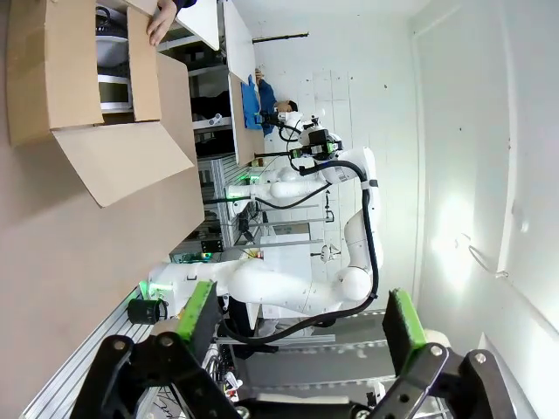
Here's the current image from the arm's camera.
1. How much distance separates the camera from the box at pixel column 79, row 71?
34 centimetres
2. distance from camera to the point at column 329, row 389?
290 centimetres
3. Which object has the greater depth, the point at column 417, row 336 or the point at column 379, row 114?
the point at column 379, row 114
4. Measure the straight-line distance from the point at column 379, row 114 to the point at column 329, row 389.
297 centimetres
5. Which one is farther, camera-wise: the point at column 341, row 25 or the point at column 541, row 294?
the point at column 341, row 25
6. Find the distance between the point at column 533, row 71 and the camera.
131 centimetres
